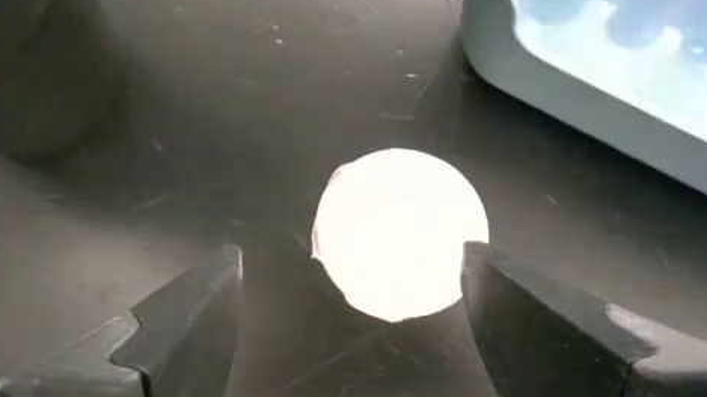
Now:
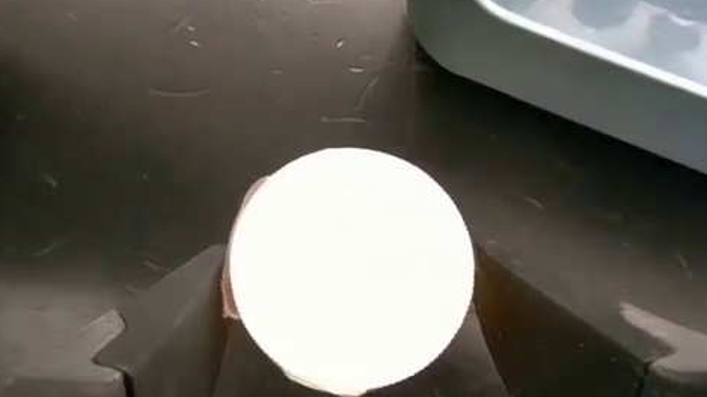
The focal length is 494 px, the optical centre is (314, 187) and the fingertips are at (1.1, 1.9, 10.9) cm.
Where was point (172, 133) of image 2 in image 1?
[258, 117]
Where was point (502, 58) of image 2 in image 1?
[537, 81]
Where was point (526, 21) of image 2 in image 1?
[562, 63]
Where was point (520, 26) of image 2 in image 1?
[556, 67]
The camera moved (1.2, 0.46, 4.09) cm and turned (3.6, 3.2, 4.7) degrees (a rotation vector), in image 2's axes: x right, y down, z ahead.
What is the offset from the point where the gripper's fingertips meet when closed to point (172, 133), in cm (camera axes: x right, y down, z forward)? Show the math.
In image 1: (258, 117)
Lens distortion: small
Without the rotation = (258, 117) rotated by (-3.6, -3.2, -4.7) degrees = (226, 154)
Parallax in x = 226 - 172 = 54 px
Pixels from centre = 226 - 314 = -88 px
Depth = (focal length * move right - pixels from centre * move ahead) / parallax = (494 * 1.2 - (-88) * 4.09) / 54 = (592.8 - (-359.92)) / 54 = 952.72 / 54 = 17.6 cm
Right of the camera = (x - centre x) * depth / focal length = (172 - 314) * 17.6 / 494 = -5.1 cm
Down from the camera = (y - centre y) * depth / focal length = (133 - 187) * 17.6 / 494 = -1.9 cm
Offset = (right, down, depth) - fingertips = (-5.1, -1.9, 17.6) - (1.1, 1.9, 10.9) = (-6.2, -3.8, 6.7) cm
Between the fingers? no
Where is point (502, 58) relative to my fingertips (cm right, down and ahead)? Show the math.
In image 1: (537, 81)
Lens distortion: small
Without the rotation = (537, 81) rotated by (-3.6, -3.2, -4.7) degrees = (494, 99)
Parallax in y = 99 - 58 = 41 px
Pixels from centre = 99 - 187 = -88 px
Depth = (focal length * move down - pixels from centre * move ahead) / parallax = (494 * 0.46 - (-88) * 4.09) / 41 = (227.24 - (-359.92)) / 41 = 587.16 / 41 = 14.3 cm
Right of the camera = (x - centre x) * depth / focal length = (502 - 314) * 14.3 / 494 = 5.4 cm
Down from the camera = (y - centre y) * depth / focal length = (58 - 187) * 14.3 / 494 = -3.7 cm
Offset = (right, down, depth) - fingertips = (5.4, -3.7, 14.3) - (1.1, 1.9, 10.9) = (4.3, -5.6, 3.4) cm
Between the fingers? no
